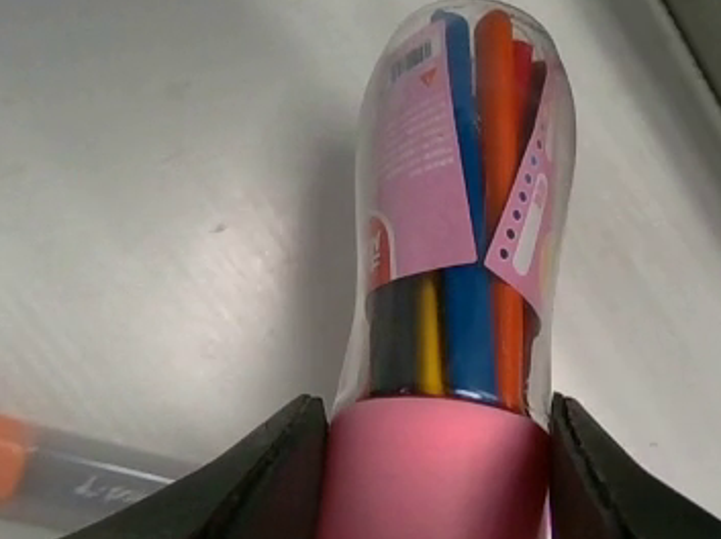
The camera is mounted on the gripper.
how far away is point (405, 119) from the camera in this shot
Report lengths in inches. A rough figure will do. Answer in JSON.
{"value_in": 6}
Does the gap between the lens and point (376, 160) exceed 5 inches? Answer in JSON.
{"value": true}
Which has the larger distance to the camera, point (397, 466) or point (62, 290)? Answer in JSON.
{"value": "point (62, 290)"}
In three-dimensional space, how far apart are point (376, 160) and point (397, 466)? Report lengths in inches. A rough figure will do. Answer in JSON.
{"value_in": 3}
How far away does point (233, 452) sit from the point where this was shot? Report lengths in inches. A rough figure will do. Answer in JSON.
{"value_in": 4}
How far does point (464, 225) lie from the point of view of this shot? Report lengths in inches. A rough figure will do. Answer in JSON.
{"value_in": 6}
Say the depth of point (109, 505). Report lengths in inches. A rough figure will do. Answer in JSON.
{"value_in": 8}
